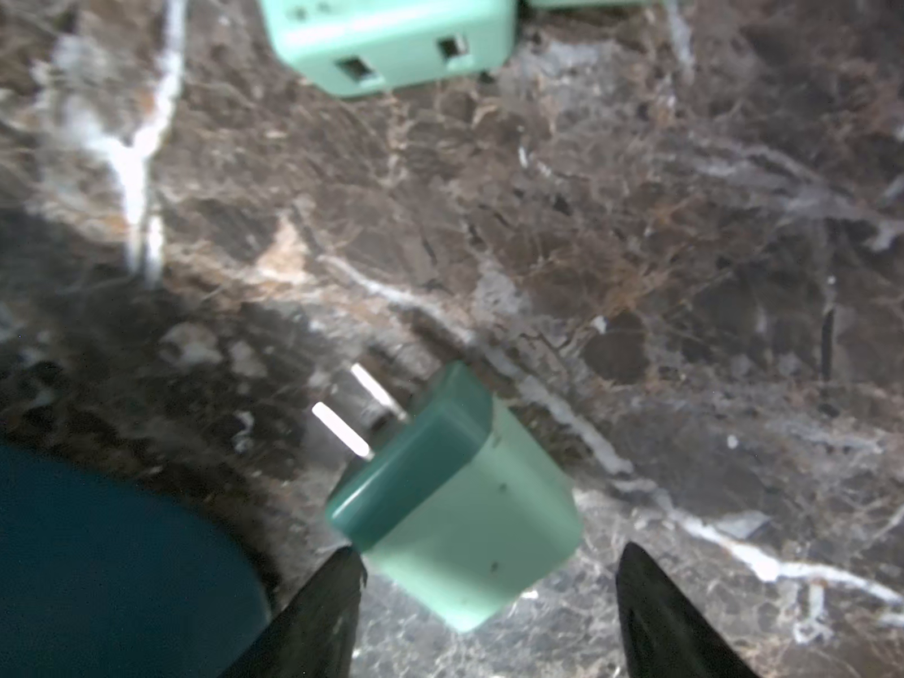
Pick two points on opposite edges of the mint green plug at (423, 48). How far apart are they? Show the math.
True span ≈ 4.0 cm
Endpoints: (274, 48), (512, 48)
Apparent span = 512 − 274 = 238 px
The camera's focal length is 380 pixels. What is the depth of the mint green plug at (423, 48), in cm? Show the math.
Distance = focal length × true span ÷ apparent span = 380 × 4.0 ÷ 238 = 6.4 cm
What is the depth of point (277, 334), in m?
0.10
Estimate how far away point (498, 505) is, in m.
0.08
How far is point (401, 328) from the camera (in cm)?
9.7
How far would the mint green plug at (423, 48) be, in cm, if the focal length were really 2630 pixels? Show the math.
Distance = focal length × true span ÷ apparent span = 2630 × 4.0 ÷ 238 = 44.2 cm
